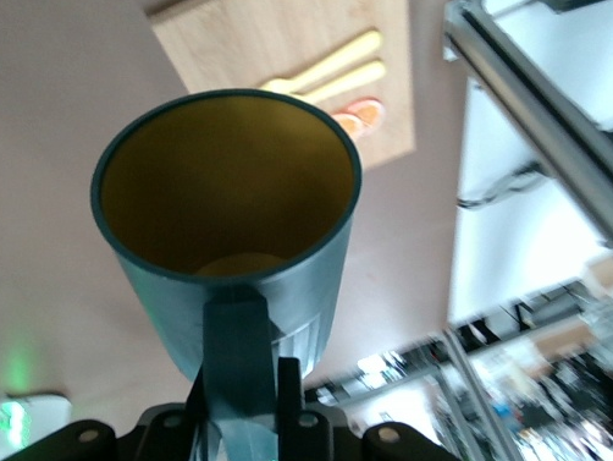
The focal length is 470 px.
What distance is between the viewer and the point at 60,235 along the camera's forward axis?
1.992 feet

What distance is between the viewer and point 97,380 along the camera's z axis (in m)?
1.025

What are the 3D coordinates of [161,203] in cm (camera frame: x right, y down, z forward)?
(-5.6, -1.0, 17.9)

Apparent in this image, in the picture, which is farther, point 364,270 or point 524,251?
point 524,251

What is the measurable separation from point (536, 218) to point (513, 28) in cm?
59.2

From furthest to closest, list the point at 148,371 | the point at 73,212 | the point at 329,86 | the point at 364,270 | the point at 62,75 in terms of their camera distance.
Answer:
the point at 148,371 > the point at 364,270 > the point at 73,212 > the point at 329,86 > the point at 62,75

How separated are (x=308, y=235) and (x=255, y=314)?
8.0 cm

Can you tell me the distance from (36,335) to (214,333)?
82.2 cm

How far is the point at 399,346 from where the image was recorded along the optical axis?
1.598m

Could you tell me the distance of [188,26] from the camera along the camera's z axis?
417mm

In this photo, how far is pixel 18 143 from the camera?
0.473 metres

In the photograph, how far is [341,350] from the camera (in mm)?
1413

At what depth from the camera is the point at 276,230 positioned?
0.675 feet

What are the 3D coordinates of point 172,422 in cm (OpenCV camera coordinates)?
(-3.3, 4.8, 11.7)

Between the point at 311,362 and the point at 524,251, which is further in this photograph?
the point at 524,251

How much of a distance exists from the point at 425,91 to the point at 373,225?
11.87 inches

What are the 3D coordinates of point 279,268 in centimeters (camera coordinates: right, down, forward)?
(-0.7, 1.0, 12.1)

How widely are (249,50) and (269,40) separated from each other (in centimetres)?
2.1

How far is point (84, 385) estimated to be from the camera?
1.028m

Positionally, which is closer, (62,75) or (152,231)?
(152,231)

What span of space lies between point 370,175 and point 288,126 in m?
0.571

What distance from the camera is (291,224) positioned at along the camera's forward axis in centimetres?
19.8

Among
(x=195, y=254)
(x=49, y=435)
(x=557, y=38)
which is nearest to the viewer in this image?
(x=49, y=435)
